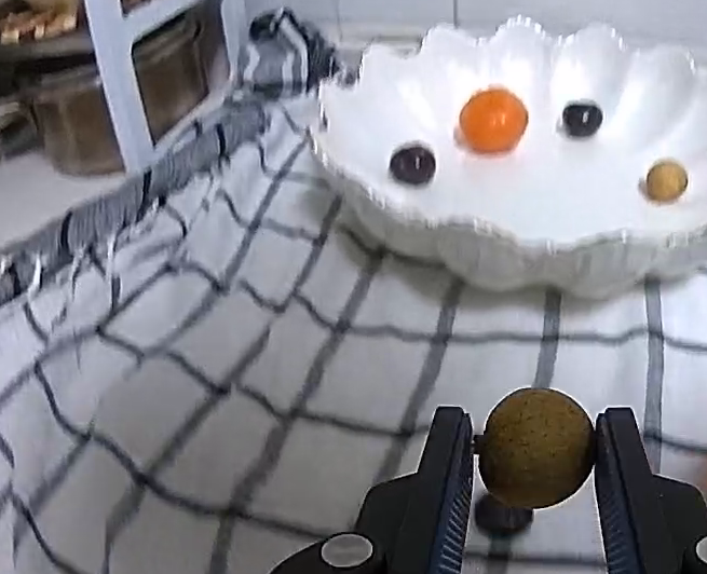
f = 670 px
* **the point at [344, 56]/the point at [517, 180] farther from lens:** the point at [344, 56]
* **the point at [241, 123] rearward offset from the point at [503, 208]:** 10 cm
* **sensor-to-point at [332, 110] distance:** 40 cm
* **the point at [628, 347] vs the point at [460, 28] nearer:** the point at [628, 347]
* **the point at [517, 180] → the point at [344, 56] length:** 22 cm
